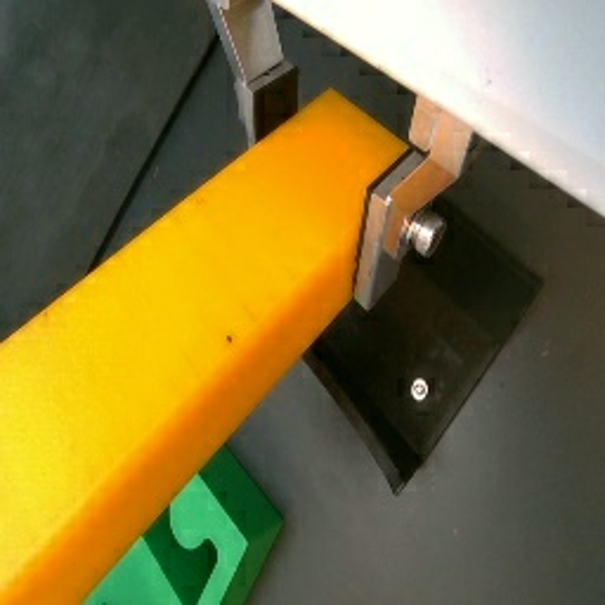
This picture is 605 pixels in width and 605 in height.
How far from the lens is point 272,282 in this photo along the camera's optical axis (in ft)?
0.369

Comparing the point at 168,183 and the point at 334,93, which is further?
the point at 168,183

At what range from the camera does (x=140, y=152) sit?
1.214ft

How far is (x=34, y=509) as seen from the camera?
0.272 feet

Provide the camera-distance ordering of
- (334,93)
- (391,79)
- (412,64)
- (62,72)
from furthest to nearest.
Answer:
(62,72) → (391,79) → (334,93) → (412,64)

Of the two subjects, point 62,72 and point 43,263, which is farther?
point 43,263

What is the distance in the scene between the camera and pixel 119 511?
0.296 ft

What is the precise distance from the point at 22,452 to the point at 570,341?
256 millimetres

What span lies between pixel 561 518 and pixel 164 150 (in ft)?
1.277

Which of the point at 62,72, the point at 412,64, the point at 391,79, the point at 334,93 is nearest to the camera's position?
the point at 412,64

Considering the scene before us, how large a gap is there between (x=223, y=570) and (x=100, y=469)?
17.2 cm

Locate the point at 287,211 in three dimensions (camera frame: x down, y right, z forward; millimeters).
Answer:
(-24, -3, 125)

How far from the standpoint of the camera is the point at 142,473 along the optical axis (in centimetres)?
9.1

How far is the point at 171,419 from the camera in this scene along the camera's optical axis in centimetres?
9.3

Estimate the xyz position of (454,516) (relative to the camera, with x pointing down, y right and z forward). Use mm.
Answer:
(97, 97, 223)

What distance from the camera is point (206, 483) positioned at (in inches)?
9.66

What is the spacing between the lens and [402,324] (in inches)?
9.65

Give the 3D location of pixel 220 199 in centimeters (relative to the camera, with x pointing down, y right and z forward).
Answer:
(-2.7, -2.5, 12.6)

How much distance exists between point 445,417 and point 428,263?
7.3cm

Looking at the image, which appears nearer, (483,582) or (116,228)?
(483,582)

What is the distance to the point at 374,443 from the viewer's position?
188mm

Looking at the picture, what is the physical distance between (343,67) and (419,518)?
25.9cm

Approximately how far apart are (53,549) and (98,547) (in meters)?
0.011
